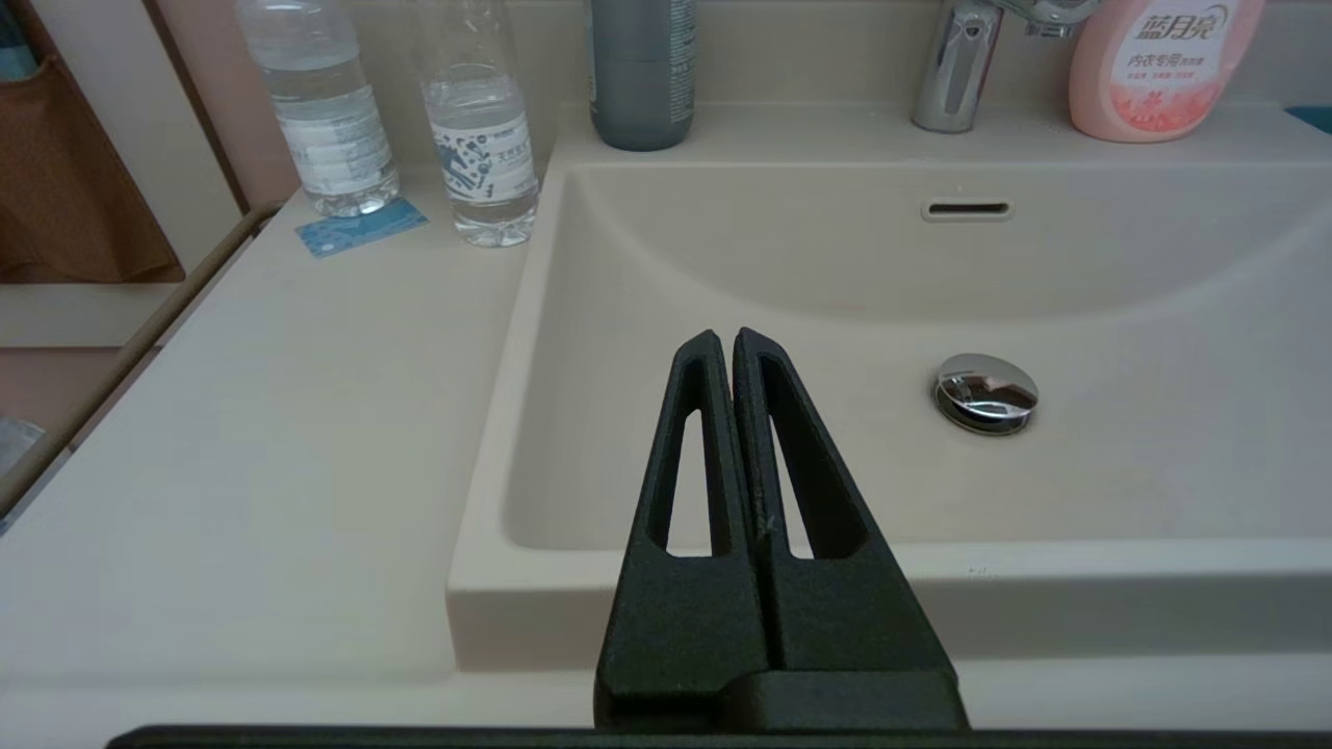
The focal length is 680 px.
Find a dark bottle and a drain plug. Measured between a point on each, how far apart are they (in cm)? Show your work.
Dark bottle: pixel (649, 37), depth ≈ 42.7 cm
Drain plug: pixel (987, 396), depth ≈ 44.8 cm
Gap in the image plane ≈ 31.9 cm
Depth gap = 44.8 - 42.7 = 2.1 cm
Straight-line distance = √(gap in the image plane² + depth gap²) = √(31.9² + 2.1²) = 32.0 cm
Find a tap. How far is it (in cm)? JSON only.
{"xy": [964, 81], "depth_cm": 47.9}
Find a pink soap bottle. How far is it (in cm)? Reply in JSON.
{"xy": [1162, 48], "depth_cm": 44.8}
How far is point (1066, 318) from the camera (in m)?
0.512
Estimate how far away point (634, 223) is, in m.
0.480
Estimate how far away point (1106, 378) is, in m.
0.469
